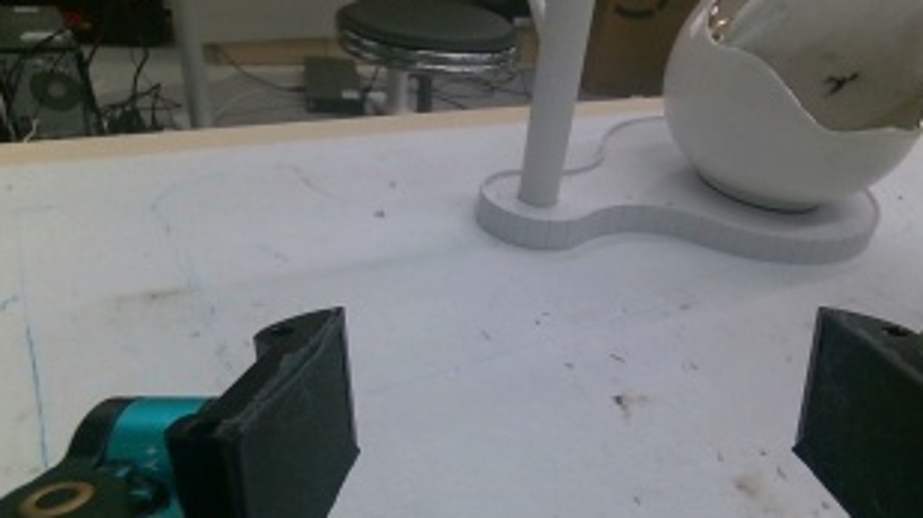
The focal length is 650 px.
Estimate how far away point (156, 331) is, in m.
0.229
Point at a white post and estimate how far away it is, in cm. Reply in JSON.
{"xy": [561, 37], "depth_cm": 27.6}
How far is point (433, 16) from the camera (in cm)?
113.8
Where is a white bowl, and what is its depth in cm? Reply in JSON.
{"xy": [787, 165], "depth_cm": 31.7}
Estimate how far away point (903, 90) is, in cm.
31.6
